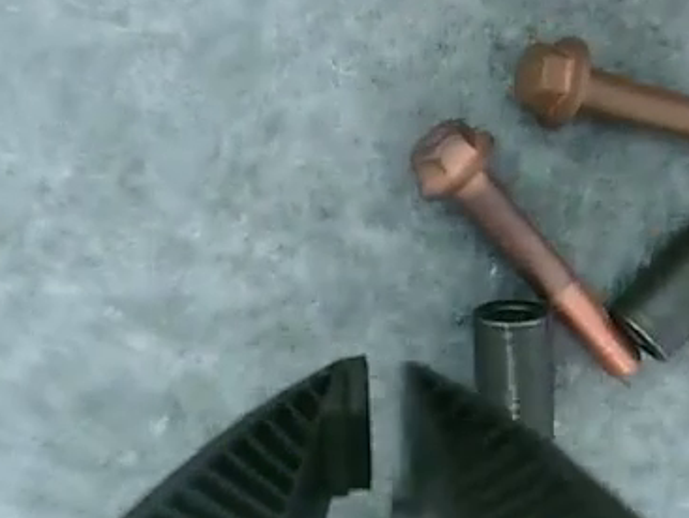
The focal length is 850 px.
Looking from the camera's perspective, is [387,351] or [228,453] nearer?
[228,453]

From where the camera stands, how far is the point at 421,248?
194 millimetres

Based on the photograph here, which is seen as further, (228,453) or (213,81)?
(213,81)

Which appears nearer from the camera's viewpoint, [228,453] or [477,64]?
[228,453]

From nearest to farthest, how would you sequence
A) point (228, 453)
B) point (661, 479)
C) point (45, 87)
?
point (228, 453)
point (45, 87)
point (661, 479)

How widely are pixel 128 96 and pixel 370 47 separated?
2.06 inches

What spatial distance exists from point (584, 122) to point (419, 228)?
4.6cm

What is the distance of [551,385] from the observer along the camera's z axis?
0.19 m

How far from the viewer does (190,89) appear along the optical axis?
0.18 meters

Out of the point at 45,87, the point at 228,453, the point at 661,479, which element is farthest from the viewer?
the point at 661,479

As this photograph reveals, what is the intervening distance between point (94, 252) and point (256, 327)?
0.04m

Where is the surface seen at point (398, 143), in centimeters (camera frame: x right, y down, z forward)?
(1.2, -2.6, 19.0)

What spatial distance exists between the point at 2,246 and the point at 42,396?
3.3 cm

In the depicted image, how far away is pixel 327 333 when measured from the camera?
0.20 metres

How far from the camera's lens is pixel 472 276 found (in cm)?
19.7

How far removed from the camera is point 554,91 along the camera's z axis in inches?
6.94

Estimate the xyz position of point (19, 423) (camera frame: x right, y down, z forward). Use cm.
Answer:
(-6.9, 3.5, 19.0)

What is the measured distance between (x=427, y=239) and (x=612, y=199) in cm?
4.7

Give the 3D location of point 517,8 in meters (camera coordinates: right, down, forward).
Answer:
(0.039, -0.057, 0.188)

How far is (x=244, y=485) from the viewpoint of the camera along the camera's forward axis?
0.10 meters

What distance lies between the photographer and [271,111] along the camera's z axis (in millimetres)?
185

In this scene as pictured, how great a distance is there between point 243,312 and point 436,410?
0.08m

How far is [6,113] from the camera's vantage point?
0.18m
